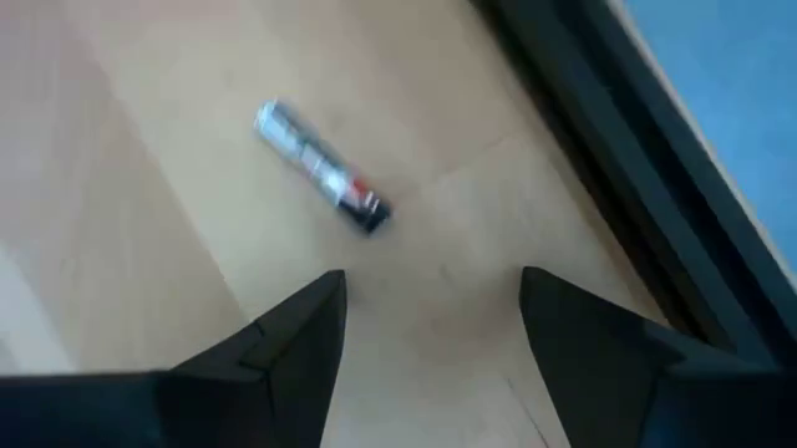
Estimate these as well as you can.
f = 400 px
### Give me the side offset to the black frame rail seen at (623, 163), measured from the fingertips.
right 0.047 meters

### how far up or down should you move the gripper, in its own frame, to line up on the black frame rail seen at (623, 163)?
up 0.034 meters

### Estimate depth: the black frame rail seen at (623, 163).
0.102 meters

